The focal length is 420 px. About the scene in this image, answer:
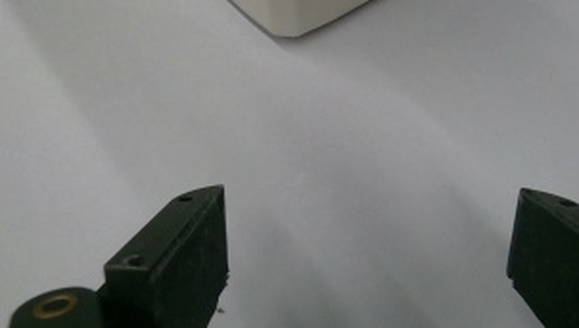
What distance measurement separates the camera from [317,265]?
0.446 ft

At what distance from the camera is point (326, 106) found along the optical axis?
168 millimetres

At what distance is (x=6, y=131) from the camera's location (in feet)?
0.555

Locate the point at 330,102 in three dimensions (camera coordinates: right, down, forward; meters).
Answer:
(0.017, -0.025, 0.168)

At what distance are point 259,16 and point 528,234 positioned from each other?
0.136m

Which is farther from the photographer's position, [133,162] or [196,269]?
[133,162]

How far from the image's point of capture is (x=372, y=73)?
0.175 m

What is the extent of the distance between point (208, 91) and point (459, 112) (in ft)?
0.335

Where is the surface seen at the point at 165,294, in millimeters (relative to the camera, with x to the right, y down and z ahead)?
(-20, 21, 69)

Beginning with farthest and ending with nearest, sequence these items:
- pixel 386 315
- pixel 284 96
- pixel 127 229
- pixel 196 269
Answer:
1. pixel 284 96
2. pixel 127 229
3. pixel 386 315
4. pixel 196 269

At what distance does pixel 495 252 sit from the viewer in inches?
5.28

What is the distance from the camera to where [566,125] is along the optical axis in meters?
0.159

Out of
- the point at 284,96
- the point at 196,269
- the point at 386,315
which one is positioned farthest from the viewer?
the point at 284,96

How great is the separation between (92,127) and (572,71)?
0.660 ft

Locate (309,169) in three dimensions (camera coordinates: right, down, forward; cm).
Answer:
(0.8, 0.2, 15.4)

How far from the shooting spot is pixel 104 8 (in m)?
0.200

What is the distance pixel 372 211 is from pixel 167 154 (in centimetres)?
7.9

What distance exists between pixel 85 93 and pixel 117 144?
30 millimetres

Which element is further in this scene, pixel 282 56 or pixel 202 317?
pixel 282 56

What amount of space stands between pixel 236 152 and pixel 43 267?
0.074m

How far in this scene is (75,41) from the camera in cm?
19.1

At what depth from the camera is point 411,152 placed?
15.5 centimetres

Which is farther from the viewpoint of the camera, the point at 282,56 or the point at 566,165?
the point at 282,56
